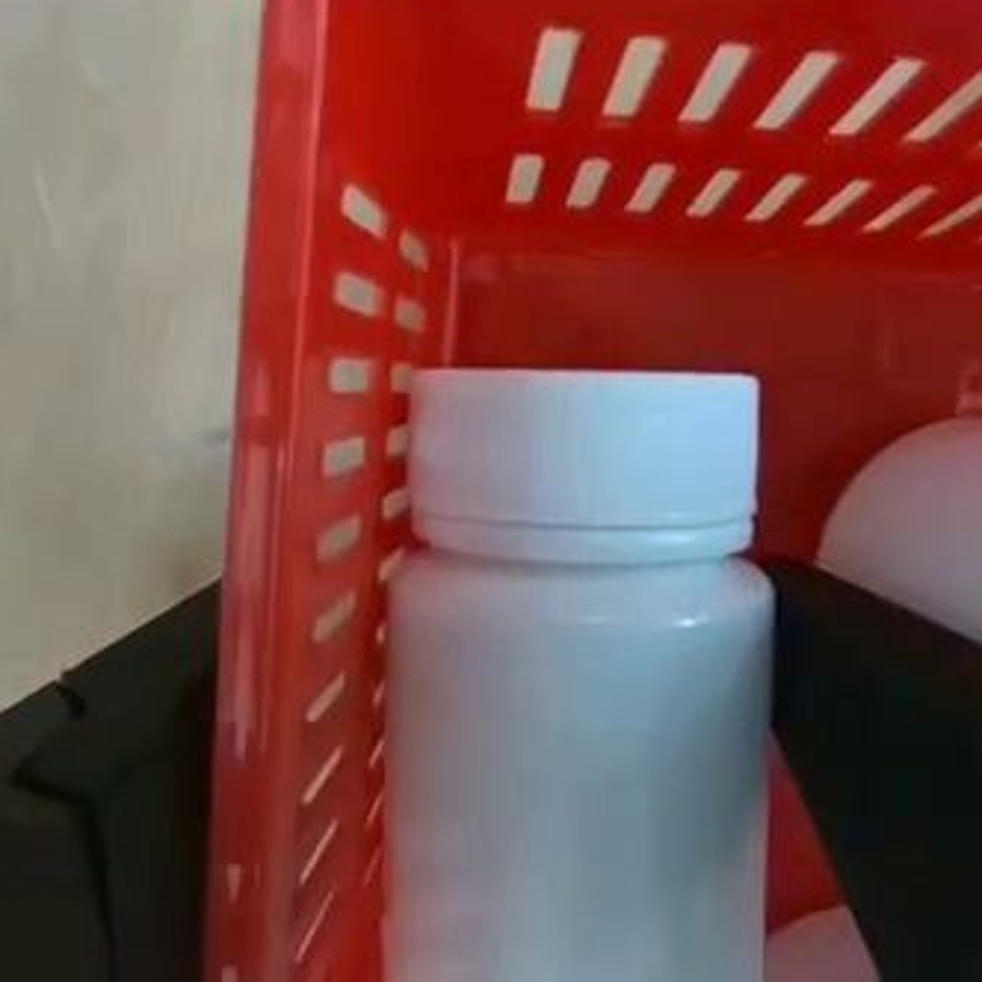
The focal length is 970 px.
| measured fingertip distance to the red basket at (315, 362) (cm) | 5.0 |
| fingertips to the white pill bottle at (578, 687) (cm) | 2.6 |
